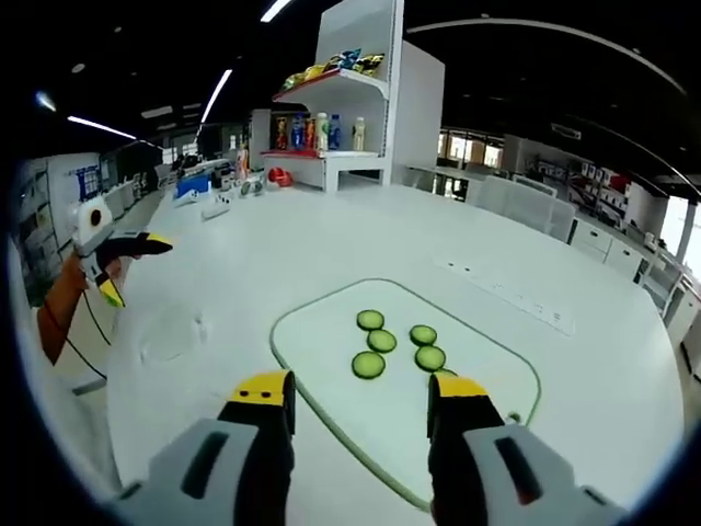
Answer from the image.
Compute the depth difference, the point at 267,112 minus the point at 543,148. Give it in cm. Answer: ~163.9cm
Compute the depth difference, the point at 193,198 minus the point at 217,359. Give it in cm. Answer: ~58.3cm
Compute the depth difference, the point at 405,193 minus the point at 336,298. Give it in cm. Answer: ~67.0cm
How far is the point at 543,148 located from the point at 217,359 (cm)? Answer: ~635.4cm
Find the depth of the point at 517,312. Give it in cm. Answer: ~30.2cm
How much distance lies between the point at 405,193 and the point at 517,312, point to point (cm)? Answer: ~78.5cm
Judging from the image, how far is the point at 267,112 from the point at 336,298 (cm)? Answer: ~742.0cm
